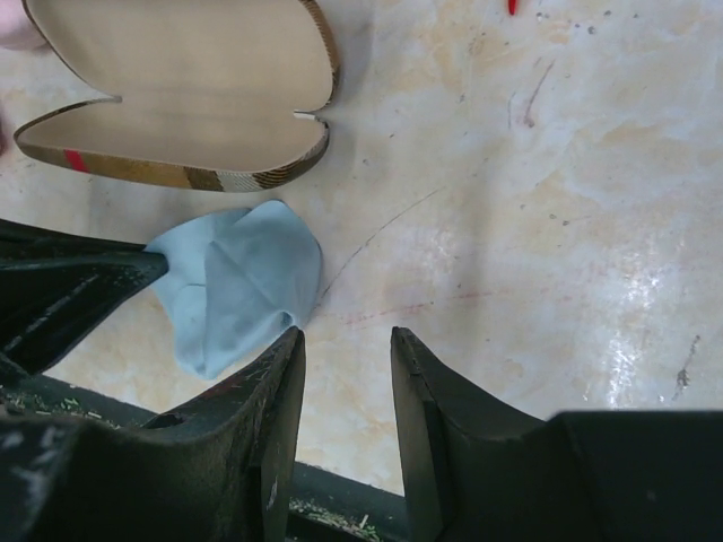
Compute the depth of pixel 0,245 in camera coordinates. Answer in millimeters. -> About 177 mm.
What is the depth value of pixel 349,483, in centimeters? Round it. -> About 23 cm.
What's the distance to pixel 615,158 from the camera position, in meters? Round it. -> About 0.17 m.
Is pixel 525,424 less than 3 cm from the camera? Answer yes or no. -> No.
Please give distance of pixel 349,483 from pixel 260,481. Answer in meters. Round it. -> About 0.17 m.
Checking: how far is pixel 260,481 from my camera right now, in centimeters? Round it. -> About 7 cm.
